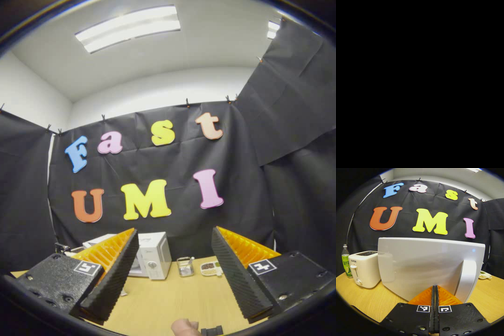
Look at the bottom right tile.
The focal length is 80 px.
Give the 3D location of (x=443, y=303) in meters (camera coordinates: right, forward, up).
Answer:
(0.026, 0.072, -0.078)

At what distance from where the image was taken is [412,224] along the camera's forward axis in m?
0.64

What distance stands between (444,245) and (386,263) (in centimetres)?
19.1

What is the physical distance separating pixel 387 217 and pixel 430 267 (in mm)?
687

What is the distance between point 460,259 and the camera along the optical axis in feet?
0.39

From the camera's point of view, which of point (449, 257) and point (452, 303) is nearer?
point (452, 303)

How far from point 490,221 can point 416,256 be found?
4.167 ft

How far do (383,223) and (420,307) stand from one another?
2.386ft

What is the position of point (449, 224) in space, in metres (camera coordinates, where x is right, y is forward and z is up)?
(0.286, 0.676, 0.325)

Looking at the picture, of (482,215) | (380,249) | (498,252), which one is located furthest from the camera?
(482,215)

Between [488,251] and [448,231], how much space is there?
733 millimetres

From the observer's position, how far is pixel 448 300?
0.08 metres

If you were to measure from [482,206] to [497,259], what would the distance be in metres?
1.03

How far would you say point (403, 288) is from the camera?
7.76 inches

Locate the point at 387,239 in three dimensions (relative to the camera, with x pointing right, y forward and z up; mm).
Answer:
(-104, 213, 44)

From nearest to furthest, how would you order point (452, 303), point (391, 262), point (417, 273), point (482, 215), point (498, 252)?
point (452, 303) < point (417, 273) < point (391, 262) < point (498, 252) < point (482, 215)

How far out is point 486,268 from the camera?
0.73 metres

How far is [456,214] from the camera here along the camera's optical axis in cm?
68.2

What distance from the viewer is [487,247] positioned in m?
0.73

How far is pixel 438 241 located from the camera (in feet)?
0.44

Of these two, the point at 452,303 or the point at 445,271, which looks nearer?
the point at 452,303

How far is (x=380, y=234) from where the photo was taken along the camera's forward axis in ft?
1.94

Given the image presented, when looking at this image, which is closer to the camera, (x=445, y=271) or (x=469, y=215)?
(x=445, y=271)
